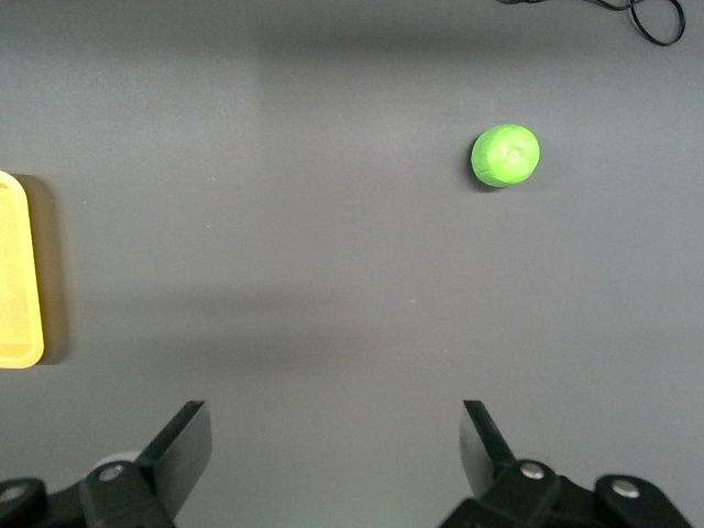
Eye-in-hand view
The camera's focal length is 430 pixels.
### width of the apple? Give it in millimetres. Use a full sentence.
The breadth of the apple is about 78 mm.

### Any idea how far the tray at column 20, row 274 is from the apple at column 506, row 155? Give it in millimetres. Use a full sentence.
The vector from the tray to the apple has a length of 645 mm.

